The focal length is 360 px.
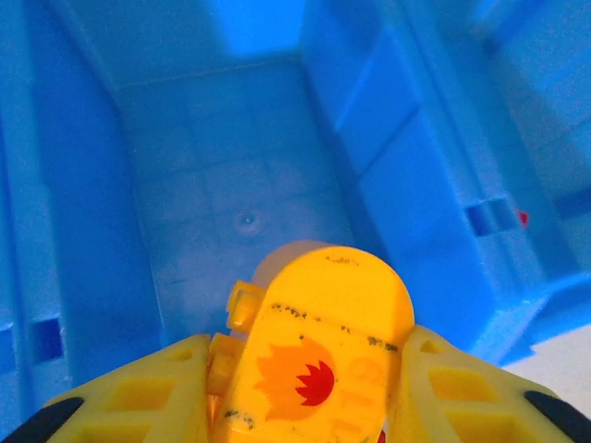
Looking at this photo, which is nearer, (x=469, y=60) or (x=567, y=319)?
(x=567, y=319)

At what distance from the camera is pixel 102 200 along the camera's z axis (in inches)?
6.26

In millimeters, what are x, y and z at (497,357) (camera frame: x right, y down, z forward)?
(84, 57, 151)

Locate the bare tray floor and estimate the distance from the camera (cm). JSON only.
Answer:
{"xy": [232, 198], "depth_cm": 22.5}

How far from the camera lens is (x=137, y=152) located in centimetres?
22.3

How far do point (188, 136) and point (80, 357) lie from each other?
0.16 m

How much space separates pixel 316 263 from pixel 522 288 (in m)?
0.08

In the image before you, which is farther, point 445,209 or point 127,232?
point 127,232

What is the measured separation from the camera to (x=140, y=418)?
5.8cm

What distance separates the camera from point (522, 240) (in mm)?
124

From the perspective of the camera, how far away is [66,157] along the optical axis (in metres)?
0.13

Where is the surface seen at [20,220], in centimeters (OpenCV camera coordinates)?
(-8.1, 0.0, 10.5)

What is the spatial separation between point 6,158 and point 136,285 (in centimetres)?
8.4

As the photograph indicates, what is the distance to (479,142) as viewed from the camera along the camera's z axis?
13.2cm

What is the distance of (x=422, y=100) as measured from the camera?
135 mm

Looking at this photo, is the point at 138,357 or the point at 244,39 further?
the point at 244,39

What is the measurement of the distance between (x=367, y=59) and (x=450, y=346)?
132 millimetres

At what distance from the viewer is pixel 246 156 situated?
0.767 ft
